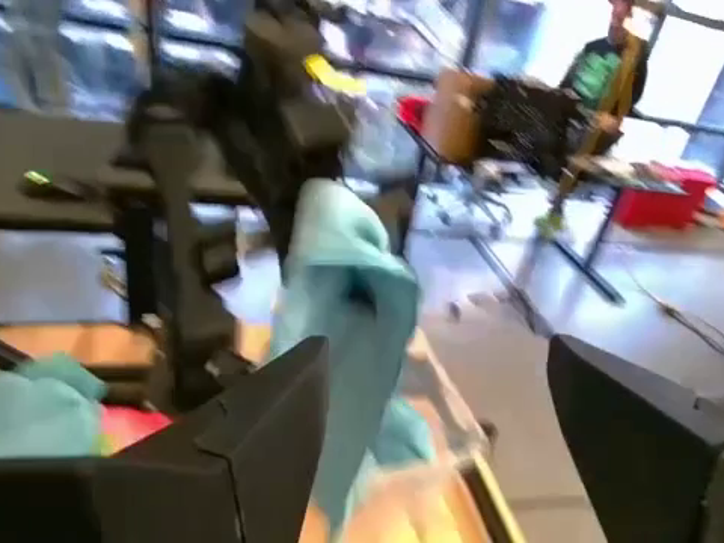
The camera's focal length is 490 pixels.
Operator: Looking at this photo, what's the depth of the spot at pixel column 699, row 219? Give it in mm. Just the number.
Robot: 4823
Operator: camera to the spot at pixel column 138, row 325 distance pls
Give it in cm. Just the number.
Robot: 84.7
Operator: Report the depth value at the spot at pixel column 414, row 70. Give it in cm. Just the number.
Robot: 361.9
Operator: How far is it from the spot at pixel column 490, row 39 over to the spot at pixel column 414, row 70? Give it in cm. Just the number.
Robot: 64.3
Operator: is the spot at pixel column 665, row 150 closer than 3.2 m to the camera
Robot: No
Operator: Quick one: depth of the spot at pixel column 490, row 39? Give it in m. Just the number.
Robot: 3.627
